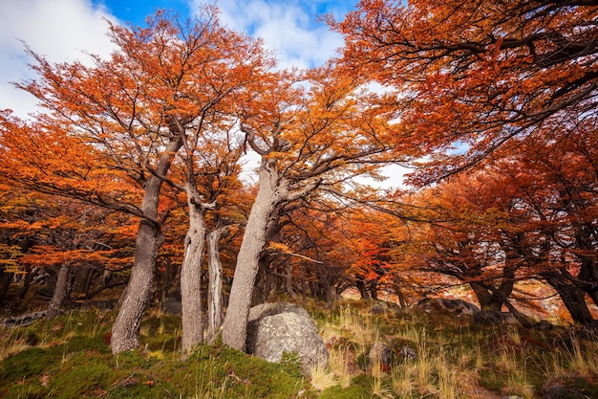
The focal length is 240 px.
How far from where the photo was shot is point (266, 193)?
644 cm

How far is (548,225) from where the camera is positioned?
220 inches

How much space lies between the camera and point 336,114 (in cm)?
560

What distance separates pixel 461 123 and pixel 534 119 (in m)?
0.96

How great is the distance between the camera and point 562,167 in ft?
18.4

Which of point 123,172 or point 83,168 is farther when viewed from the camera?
point 123,172

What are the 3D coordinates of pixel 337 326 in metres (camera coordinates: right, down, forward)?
(1.38, 4.52, 8.64)

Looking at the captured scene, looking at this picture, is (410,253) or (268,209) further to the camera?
(410,253)

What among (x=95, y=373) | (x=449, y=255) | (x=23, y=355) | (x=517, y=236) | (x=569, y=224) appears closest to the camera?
(x=95, y=373)

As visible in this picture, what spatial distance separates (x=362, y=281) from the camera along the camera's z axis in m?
17.4

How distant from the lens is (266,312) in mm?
6836

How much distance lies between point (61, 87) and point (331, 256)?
13477 millimetres

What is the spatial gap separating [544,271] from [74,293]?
758 inches

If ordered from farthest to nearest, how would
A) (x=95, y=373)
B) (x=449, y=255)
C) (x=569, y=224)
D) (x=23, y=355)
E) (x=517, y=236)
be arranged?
(x=449, y=255)
(x=517, y=236)
(x=569, y=224)
(x=23, y=355)
(x=95, y=373)

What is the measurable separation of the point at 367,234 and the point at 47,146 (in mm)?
11982

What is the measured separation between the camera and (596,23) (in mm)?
3180

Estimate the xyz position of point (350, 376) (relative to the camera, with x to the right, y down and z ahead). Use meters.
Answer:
(1.01, 3.50, 4.80)

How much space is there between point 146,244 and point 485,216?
9181 mm

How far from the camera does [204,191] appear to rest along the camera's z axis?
1003 centimetres

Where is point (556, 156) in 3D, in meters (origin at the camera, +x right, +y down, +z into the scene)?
(5.80, -0.97, 5.47)

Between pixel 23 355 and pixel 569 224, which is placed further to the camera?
pixel 569 224

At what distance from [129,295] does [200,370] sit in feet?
13.9

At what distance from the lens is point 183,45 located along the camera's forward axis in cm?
664
